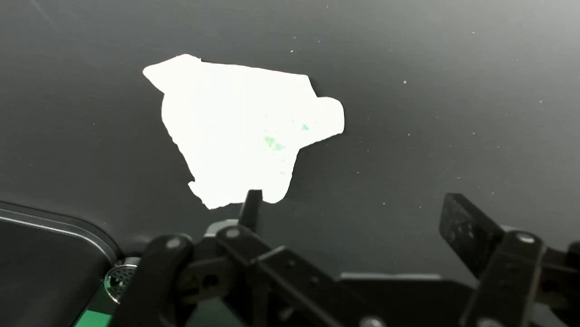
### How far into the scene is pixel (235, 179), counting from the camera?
399 millimeters

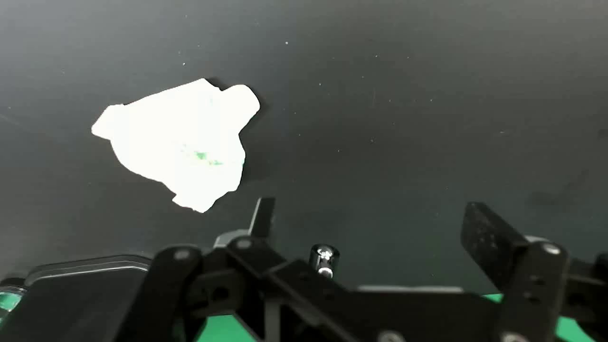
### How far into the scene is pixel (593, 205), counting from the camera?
509 millimeters

